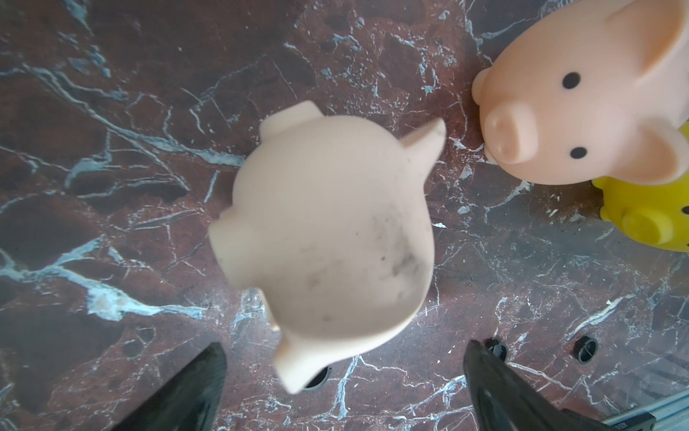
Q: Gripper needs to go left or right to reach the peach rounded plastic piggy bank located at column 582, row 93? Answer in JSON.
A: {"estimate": "right"}
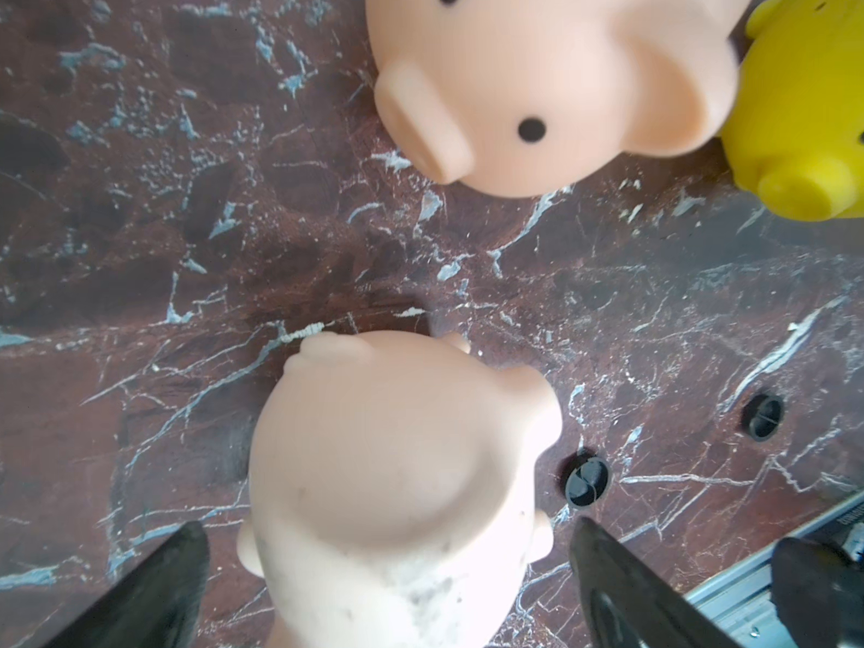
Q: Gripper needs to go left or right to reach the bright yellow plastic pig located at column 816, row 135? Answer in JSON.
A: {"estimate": "right"}
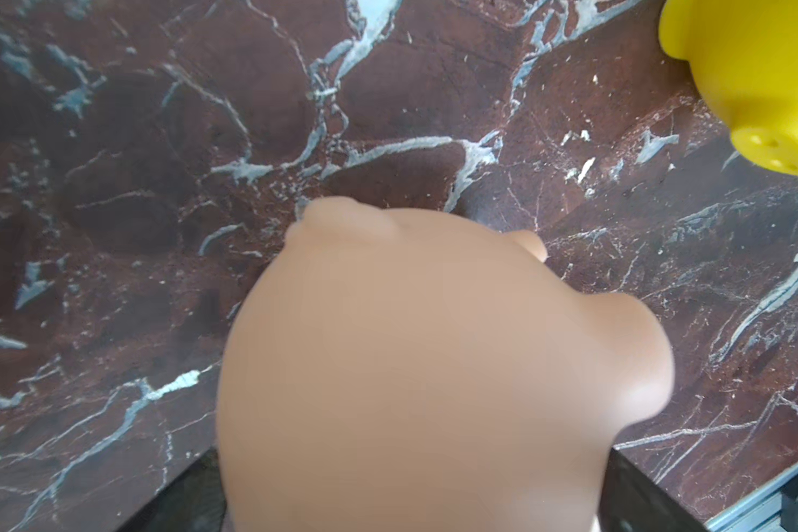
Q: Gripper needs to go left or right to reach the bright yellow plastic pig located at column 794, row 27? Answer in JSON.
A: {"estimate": "right"}
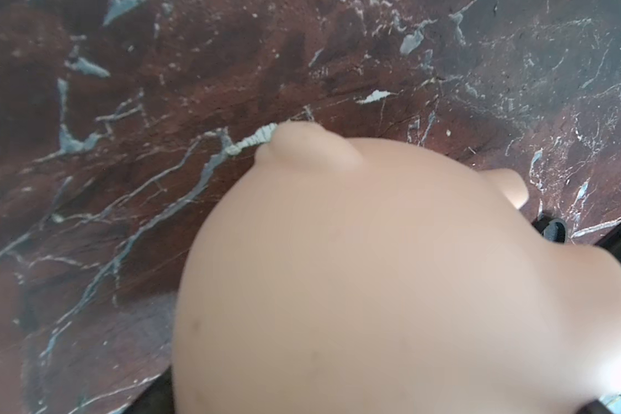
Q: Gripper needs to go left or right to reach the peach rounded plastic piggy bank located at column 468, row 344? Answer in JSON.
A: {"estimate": "right"}
